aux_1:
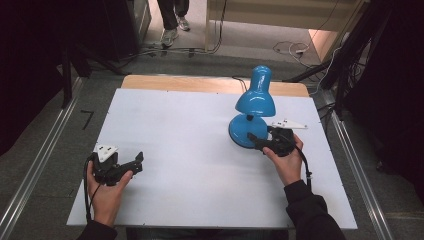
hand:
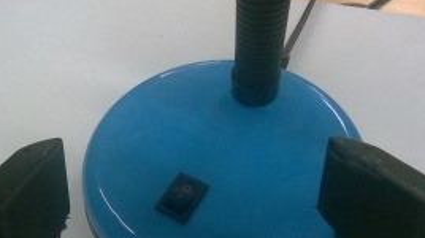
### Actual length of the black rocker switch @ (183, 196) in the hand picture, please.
about 2.1 cm

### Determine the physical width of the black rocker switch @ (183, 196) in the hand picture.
about 1.5 cm

